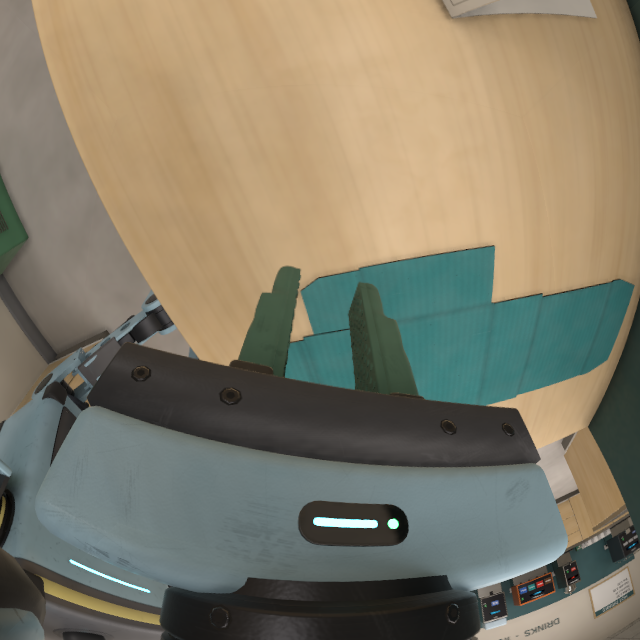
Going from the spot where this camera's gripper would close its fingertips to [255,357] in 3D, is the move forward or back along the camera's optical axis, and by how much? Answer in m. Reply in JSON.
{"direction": "back", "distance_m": 0.065}

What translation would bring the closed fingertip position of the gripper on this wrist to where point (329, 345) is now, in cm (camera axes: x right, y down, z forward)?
(0.7, 4.2, 17.2)

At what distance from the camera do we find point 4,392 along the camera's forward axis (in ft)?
3.192

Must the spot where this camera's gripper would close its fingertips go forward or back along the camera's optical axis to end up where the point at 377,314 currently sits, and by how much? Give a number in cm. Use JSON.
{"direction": "back", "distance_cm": 2.9}

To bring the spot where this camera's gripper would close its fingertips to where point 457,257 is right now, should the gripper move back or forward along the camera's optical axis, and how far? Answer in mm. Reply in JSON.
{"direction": "forward", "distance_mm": 108}

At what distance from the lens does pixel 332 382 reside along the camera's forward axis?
1.171 ft

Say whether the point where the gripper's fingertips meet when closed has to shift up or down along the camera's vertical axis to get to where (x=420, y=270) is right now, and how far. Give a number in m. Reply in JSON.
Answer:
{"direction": "up", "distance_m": 0.032}

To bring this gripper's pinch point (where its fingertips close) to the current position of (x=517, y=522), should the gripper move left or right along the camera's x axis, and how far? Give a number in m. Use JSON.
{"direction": "right", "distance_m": 0.038}

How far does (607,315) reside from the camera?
0.288m

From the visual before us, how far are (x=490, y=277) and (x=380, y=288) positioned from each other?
117mm

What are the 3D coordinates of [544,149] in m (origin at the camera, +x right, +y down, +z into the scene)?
(0.209, -0.159, 0.192)

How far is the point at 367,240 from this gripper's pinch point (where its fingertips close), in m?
0.127

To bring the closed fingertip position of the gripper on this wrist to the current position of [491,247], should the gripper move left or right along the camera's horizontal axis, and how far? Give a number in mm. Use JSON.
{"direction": "right", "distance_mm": 163}

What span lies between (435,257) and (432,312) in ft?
0.203

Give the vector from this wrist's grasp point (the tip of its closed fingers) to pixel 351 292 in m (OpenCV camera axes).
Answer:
(0.027, -0.012, 0.134)

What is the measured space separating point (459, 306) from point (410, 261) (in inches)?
3.09

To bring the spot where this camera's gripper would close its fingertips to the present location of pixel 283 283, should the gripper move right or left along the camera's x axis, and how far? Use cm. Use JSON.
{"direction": "left", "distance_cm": 1.9}

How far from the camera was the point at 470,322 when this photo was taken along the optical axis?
11.89 inches

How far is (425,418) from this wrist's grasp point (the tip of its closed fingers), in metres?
0.097

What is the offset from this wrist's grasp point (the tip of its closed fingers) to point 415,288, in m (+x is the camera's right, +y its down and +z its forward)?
(0.090, -0.016, 0.129)
